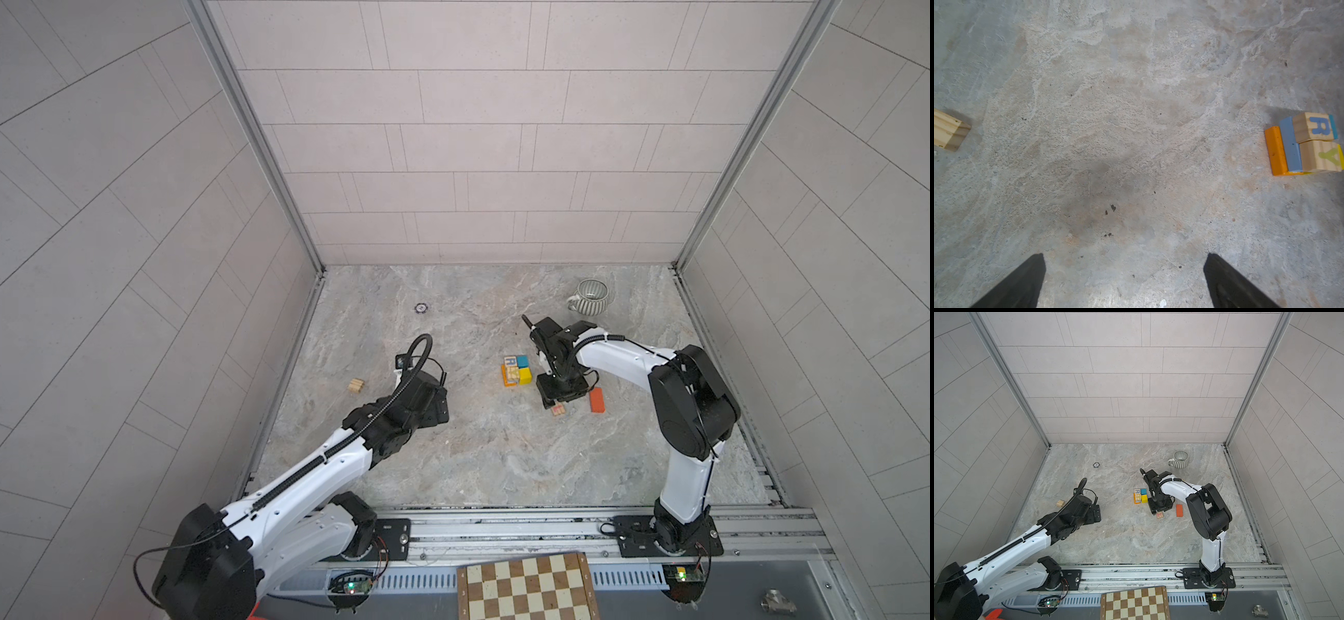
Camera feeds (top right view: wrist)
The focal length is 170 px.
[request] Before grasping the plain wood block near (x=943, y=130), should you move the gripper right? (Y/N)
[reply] N
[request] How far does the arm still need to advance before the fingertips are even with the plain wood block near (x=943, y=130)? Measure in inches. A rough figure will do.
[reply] 4 in
